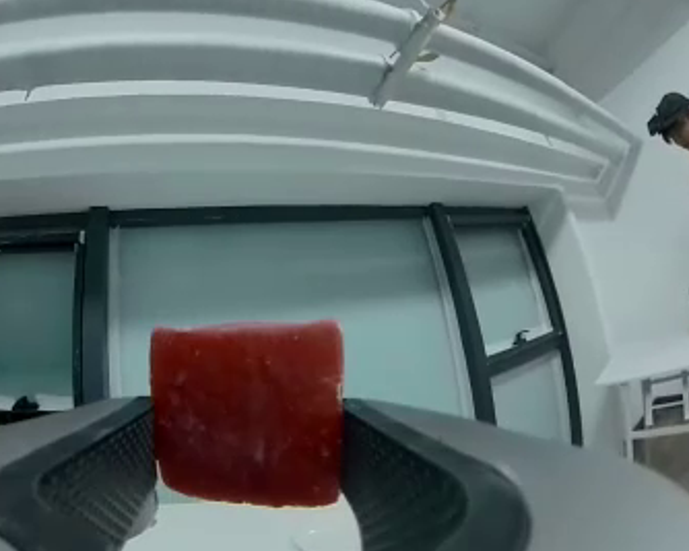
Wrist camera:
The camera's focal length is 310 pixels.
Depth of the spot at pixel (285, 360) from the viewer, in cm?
8.8 centimeters
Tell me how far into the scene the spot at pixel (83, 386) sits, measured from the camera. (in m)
0.764 meters
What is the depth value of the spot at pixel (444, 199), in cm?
168.5 centimeters
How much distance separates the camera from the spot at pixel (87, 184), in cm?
78.7 centimeters
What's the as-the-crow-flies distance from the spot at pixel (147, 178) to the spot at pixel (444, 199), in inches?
56.7 inches
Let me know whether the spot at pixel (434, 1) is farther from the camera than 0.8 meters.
Yep
